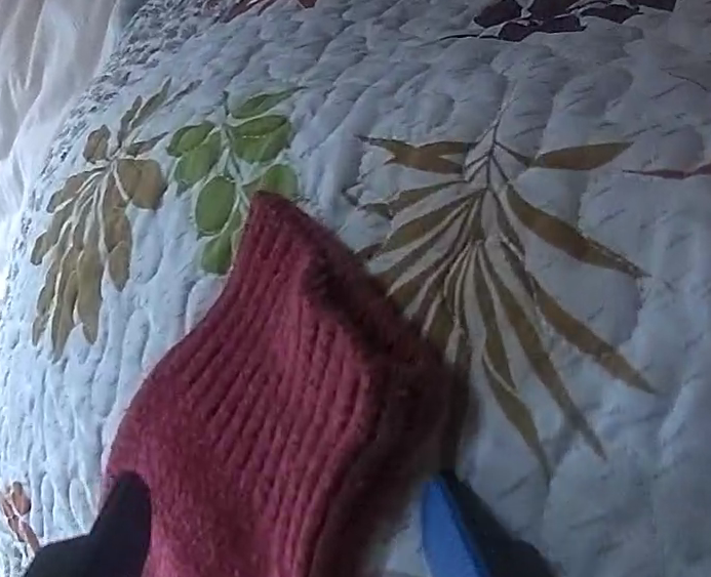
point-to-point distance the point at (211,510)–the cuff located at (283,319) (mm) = 55
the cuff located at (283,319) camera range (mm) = 150
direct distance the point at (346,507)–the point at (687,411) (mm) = 71
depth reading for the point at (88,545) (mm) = 85
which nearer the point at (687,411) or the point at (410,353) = point at (687,411)
